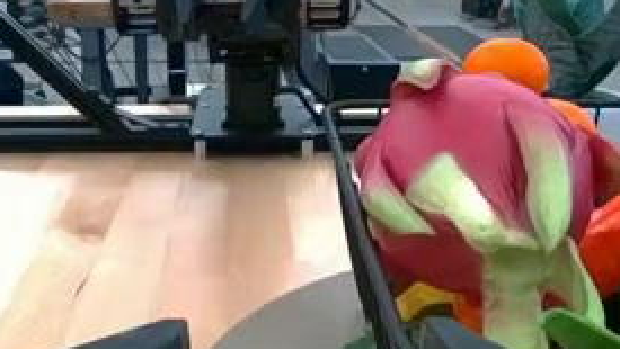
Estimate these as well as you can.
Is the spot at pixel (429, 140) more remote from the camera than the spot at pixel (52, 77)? no
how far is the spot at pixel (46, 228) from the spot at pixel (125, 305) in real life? 0.143 metres
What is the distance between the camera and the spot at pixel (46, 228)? 0.548 metres
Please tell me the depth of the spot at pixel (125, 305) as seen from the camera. 0.443 metres
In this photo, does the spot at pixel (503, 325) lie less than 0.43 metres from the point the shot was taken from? yes
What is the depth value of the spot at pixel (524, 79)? 0.339 metres
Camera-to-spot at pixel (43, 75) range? 0.705 metres
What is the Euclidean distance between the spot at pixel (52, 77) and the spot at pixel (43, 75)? 0.009 metres
